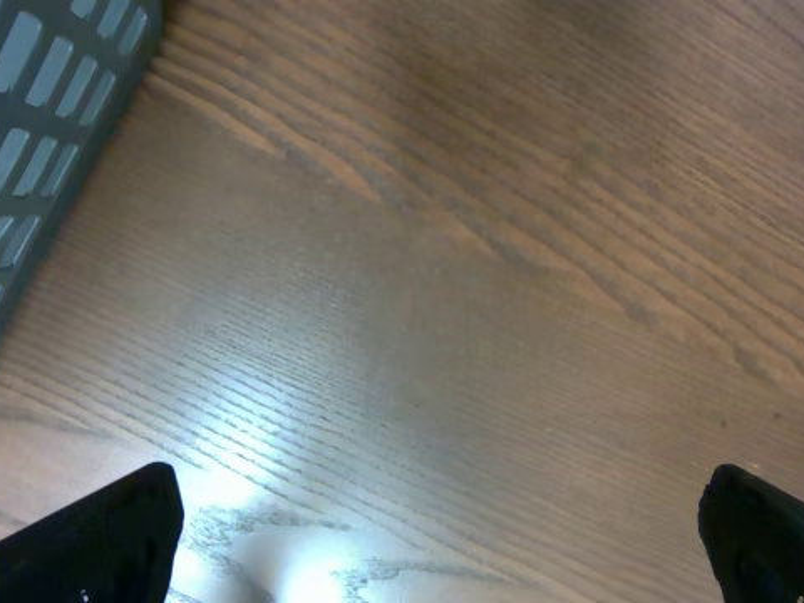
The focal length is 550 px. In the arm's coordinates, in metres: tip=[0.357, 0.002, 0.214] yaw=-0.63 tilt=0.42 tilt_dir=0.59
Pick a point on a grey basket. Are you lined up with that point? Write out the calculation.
Grey basket: pixel (20, 67)
Where the gripper would land: (379, 334)
Offset right in the image ≈ -0.125 m
Offset up in the image ≈ 0.105 m
Image right, in the arm's axes = (cos(yaw), sin(yaw)) = (cos(-0.63), sin(-0.63)) = (0.808, -0.589)
Image up, in the arm's axes = (-sin(yaw), cos(yaw)) = (0.589, 0.808)
Move = offset right × image right + offset up × image up = -0.125 × (0.808, -0.589) + 0.105 × (0.589, 0.808) = (-0.039, 0.158) m
Goal = tip + move = (0.357, 0.002) + (-0.039, 0.158) = (0.318, 0.160) m
Distance to move = √((-0.039)² + 0.158²) = 0.163 m
Lined up (within 0.02 m)? 0.163 ≥ 0.02, so no
